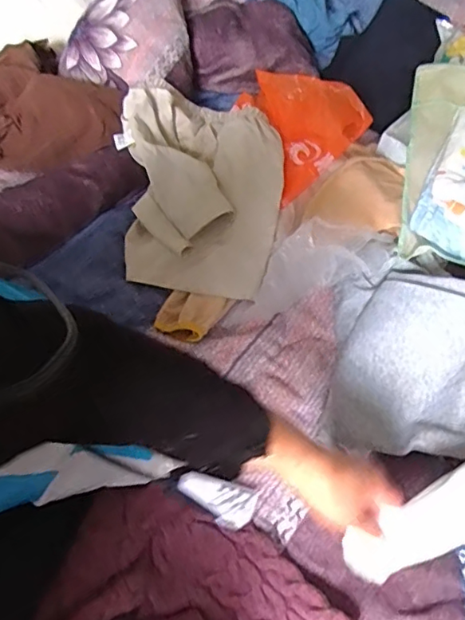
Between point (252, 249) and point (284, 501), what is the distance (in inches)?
12.21

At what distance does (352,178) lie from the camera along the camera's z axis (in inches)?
29.40

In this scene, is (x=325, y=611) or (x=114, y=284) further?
(x=114, y=284)

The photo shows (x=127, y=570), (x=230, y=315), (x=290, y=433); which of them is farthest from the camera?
(x=230, y=315)

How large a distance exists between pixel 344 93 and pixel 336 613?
0.653m

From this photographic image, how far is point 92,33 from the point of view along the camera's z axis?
84.9 centimetres

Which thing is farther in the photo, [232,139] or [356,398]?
[232,139]

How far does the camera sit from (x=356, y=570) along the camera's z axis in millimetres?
554

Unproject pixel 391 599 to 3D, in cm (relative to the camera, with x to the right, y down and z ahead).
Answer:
(15.7, 28.3, 58.8)

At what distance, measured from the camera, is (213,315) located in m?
0.724

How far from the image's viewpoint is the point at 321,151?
76.8 cm

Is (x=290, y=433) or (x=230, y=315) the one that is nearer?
(x=290, y=433)

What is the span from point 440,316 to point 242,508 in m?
0.343

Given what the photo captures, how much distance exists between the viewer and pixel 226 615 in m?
0.579

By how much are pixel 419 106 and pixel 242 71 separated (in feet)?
1.001

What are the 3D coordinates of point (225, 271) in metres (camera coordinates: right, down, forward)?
(-0.010, -0.055, 0.747)

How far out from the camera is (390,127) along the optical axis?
0.812m

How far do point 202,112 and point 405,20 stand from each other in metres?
0.400

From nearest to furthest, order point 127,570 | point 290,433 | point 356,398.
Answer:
point 290,433, point 127,570, point 356,398

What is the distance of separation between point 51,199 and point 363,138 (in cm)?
48.3

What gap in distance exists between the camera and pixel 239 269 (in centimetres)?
74.5

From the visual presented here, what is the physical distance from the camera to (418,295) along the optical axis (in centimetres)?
66.8

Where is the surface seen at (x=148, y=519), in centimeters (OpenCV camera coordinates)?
(-8.8, 21.5, 59.9)
